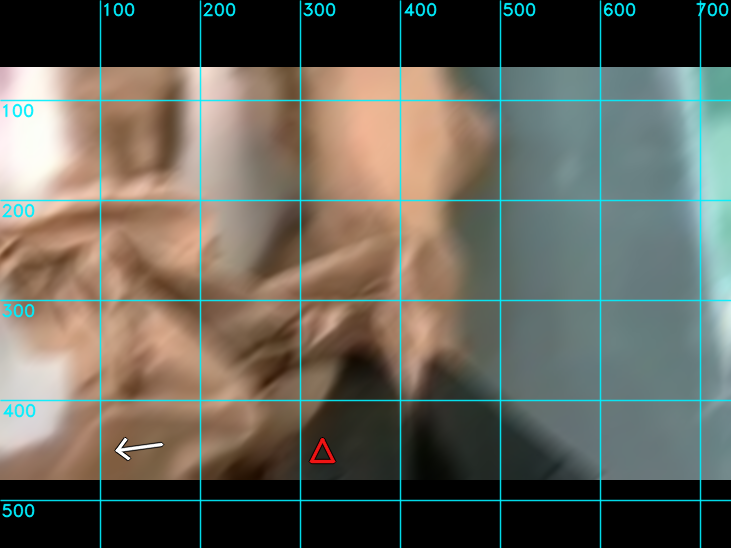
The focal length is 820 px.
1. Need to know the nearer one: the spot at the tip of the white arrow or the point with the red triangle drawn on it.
The point with the red triangle drawn on it.
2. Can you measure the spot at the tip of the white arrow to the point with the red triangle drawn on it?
~3.8 centimetres.
